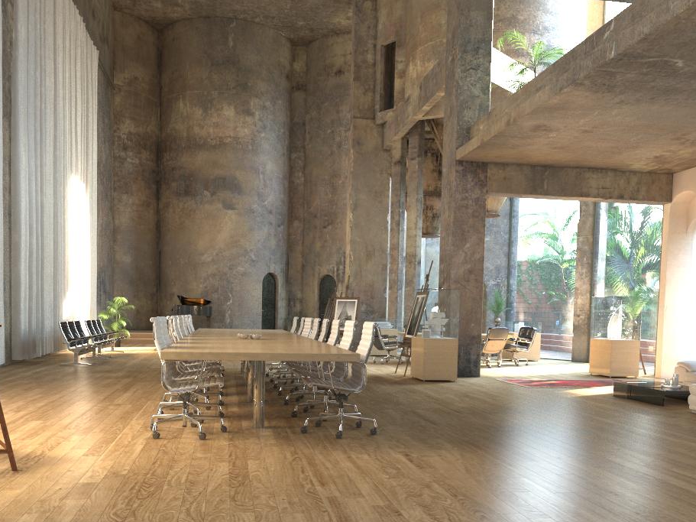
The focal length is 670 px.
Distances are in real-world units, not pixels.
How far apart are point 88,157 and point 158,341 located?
14928mm

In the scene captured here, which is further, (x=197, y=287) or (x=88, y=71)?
(x=197, y=287)

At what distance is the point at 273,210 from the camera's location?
84.8 feet

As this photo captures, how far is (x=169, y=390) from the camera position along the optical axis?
18.2 ft

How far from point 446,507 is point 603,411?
4899 millimetres

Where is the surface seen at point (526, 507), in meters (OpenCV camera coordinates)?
(1.02, 1.40, 3.70)

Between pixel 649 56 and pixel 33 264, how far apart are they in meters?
11.3

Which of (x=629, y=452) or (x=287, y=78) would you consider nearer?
(x=629, y=452)

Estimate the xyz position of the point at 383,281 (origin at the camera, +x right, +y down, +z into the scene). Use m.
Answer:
(1.01, 0.59, 19.06)

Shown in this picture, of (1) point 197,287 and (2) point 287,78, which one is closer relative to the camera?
(1) point 197,287

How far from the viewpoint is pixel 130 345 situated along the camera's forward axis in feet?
67.2

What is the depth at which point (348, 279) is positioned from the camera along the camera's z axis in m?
17.5

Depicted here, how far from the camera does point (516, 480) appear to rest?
435 centimetres

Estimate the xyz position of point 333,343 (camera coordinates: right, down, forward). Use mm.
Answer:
(-168, 953, 7741)

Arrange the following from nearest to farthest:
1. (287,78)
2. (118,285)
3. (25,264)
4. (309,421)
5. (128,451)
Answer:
(128,451), (309,421), (25,264), (118,285), (287,78)

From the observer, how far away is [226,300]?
24.6m

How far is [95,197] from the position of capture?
66.0ft

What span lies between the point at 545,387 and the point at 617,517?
282 inches

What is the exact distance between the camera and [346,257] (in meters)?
19.4

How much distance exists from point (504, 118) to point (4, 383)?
26.8ft

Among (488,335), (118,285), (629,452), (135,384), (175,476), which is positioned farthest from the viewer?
(118,285)

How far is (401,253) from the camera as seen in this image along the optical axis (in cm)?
2030

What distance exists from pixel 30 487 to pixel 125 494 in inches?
23.9
